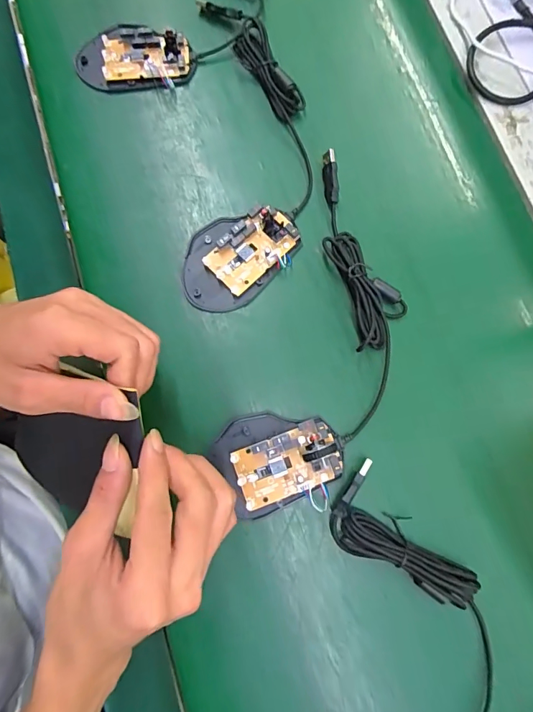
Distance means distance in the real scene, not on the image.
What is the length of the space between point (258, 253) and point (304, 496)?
0.198 m

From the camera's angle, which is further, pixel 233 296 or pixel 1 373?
pixel 233 296

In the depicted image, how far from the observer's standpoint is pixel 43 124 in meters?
0.381

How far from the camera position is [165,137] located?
0.376 meters

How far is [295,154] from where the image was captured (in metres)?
0.378

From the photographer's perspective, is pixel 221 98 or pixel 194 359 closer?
pixel 194 359

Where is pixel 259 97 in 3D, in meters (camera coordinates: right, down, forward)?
(-0.007, -0.244, 0.381)

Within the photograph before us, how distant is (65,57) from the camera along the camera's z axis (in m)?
0.403

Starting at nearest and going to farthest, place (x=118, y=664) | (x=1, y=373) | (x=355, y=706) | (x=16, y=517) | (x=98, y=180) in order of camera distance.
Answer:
(x=1, y=373), (x=118, y=664), (x=355, y=706), (x=98, y=180), (x=16, y=517)

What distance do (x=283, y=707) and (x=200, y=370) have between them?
0.244 meters

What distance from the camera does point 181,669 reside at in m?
0.302

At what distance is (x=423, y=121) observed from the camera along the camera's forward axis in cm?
38.6

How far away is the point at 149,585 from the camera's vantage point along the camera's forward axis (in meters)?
0.213

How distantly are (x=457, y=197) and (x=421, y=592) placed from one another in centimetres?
33.0

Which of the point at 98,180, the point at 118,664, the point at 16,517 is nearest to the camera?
the point at 118,664

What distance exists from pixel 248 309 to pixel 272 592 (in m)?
0.215

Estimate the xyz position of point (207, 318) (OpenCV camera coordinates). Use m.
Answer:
(-0.049, -0.032, 0.348)

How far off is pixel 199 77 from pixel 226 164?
0.316ft

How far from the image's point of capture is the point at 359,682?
30.8 cm

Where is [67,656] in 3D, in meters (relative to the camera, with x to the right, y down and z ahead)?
(-0.106, 0.160, 0.231)

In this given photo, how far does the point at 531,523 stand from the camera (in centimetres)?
35.3

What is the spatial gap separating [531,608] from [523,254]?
288 mm

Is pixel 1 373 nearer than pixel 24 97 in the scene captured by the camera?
Yes
